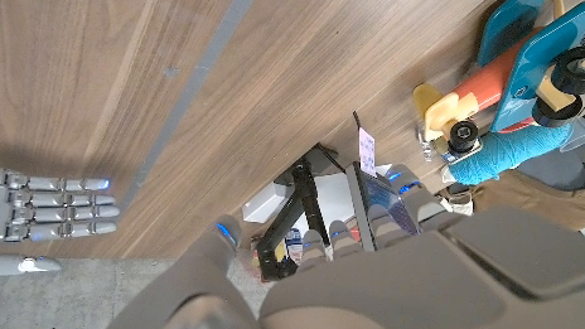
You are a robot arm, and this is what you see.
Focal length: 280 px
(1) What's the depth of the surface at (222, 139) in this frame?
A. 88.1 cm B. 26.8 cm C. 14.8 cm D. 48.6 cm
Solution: D.
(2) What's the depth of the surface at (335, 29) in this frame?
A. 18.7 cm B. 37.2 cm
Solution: B.
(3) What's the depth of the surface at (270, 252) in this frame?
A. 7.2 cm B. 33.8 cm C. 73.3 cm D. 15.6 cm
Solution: C.
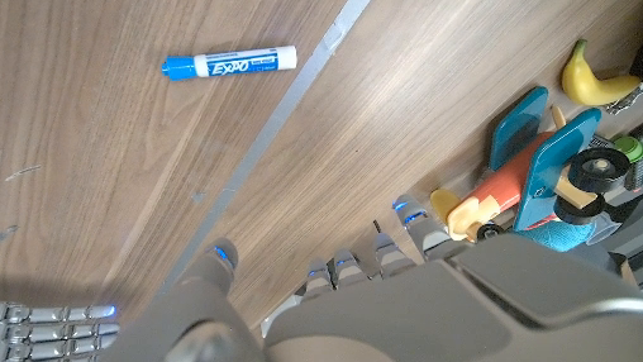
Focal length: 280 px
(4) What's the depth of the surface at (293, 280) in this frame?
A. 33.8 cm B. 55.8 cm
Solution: B.
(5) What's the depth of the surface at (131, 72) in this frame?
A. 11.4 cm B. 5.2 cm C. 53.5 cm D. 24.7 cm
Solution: D.
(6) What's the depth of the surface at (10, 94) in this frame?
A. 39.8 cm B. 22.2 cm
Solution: B.
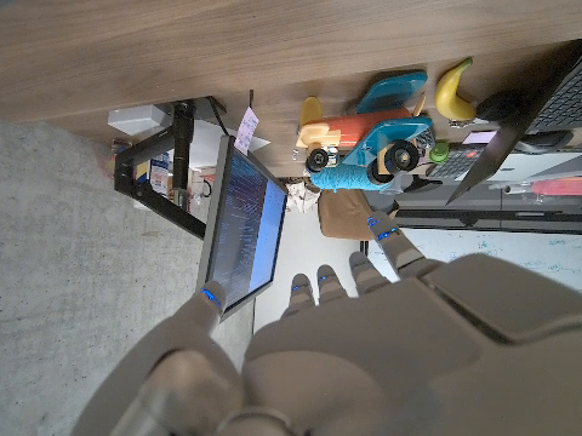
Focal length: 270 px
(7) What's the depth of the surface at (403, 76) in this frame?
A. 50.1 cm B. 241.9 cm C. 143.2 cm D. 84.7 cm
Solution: A.
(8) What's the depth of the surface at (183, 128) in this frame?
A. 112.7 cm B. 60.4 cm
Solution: B.
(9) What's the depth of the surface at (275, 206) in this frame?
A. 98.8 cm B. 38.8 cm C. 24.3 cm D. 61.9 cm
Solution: A.
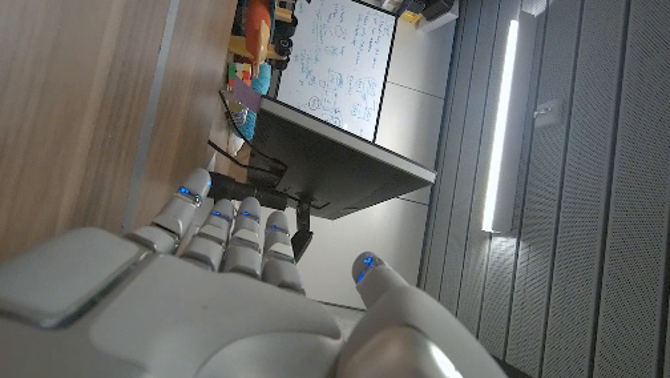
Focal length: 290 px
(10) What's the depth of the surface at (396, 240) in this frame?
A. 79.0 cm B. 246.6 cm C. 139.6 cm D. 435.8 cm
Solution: B.
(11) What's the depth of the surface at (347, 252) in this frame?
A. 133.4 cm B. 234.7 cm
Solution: B.
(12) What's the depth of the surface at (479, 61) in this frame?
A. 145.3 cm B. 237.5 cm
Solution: B.
